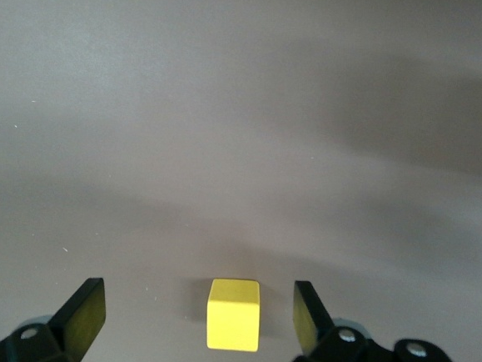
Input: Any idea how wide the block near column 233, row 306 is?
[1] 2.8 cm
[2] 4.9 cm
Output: [2]
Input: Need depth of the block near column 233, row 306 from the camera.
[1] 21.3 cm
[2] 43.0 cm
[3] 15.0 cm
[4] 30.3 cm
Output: [4]
